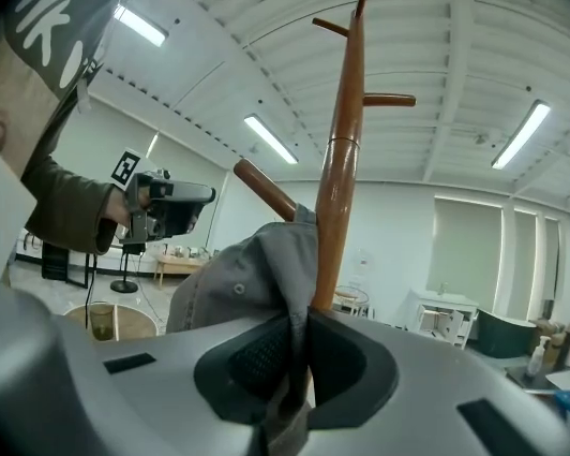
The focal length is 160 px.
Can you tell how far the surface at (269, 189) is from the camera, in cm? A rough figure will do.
The depth is 14 cm.
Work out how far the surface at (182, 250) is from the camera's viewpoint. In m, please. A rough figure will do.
3.01 m.
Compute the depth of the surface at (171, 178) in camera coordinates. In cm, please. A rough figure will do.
Estimated at 285 cm.
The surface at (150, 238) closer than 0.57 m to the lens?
yes
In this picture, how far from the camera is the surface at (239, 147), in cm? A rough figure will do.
It's 330 cm away.
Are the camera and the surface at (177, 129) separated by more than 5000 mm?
no
